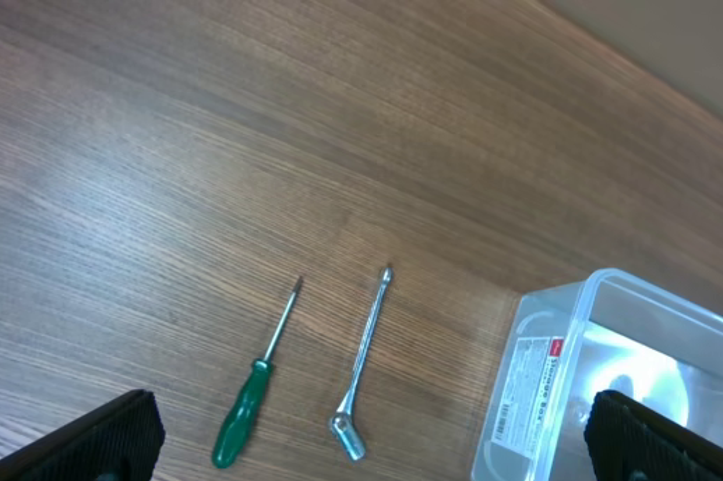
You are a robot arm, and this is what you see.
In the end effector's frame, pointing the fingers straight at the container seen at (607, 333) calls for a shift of 8.1 inches to the right and 6.7 inches down.
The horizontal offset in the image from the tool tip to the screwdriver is 3.8 inches to the left.
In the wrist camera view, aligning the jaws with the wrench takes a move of 1.0 inches to the left and 7.3 inches down.
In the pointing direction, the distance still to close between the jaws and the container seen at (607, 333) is 10.3 inches.
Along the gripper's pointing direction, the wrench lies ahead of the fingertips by 6.6 inches.
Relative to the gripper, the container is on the right.
